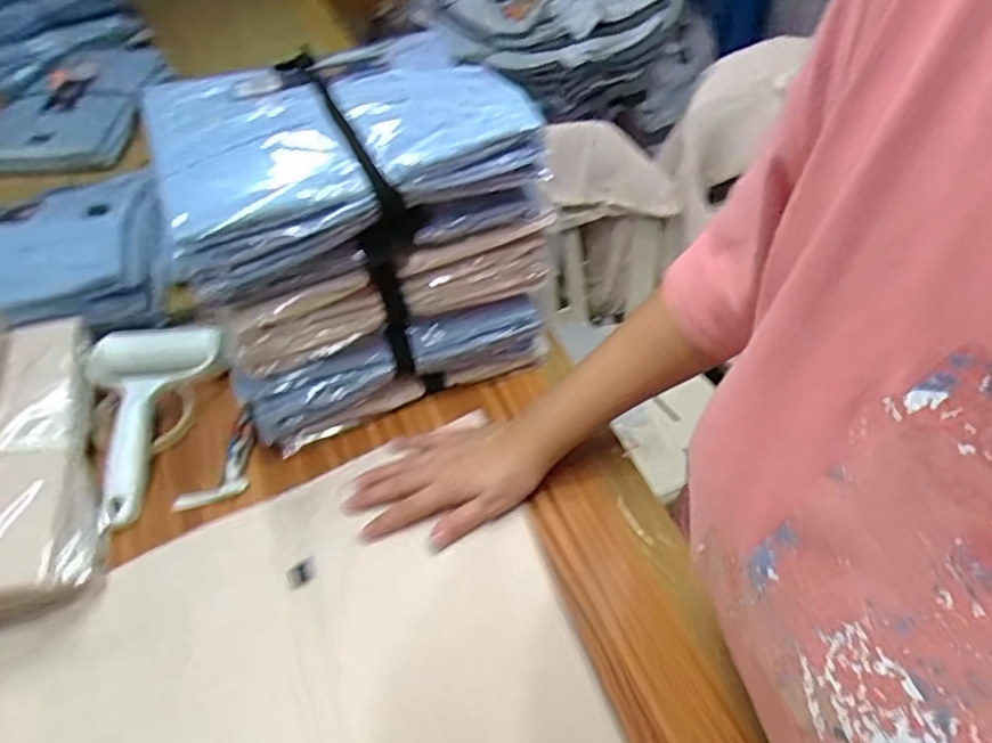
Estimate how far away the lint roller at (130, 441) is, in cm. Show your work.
Edges: (127, 331), (127, 526)
Actual size ~ 17.0 cm
Apparent size = 526 - 331 = 195 px
Focal length ~ 650 px
Depth = focal length * actual size / apparent size = 650 * 17.0 / 195 = 56.7 cm
